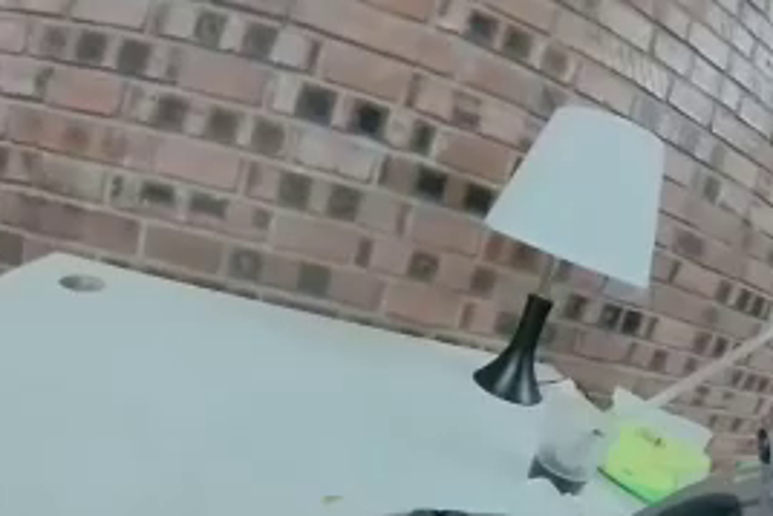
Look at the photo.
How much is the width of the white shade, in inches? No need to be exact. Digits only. 6
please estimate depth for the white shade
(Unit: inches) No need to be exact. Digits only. 17
